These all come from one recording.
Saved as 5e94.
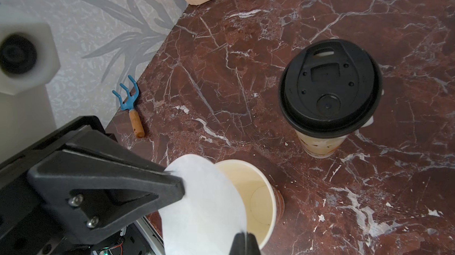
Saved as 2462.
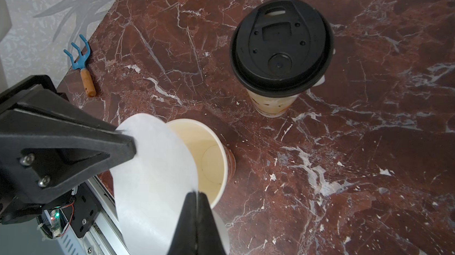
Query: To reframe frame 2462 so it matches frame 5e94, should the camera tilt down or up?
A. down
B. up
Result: B
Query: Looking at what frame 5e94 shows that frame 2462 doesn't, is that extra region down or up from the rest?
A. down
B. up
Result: B
